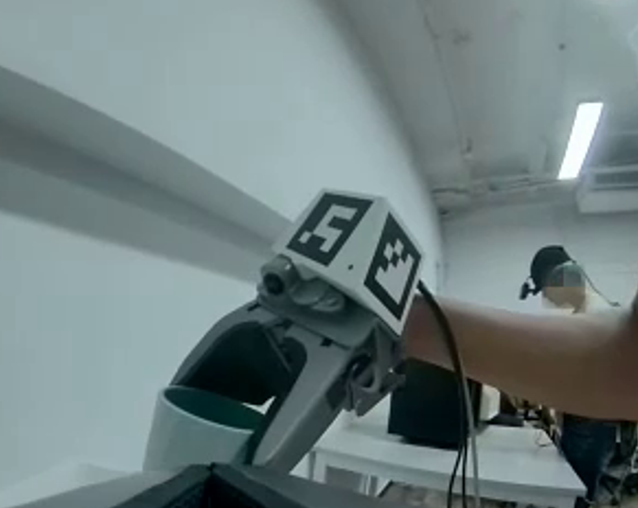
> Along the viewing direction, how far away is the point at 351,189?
139.2 cm from the camera.
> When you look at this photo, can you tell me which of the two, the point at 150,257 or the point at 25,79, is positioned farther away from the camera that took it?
The farther one is the point at 150,257.
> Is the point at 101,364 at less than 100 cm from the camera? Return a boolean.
True
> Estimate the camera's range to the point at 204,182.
Approximately 66.5 cm.
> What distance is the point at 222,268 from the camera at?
That's 83.5 cm.
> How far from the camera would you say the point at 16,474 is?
Roughly 30.6 cm.
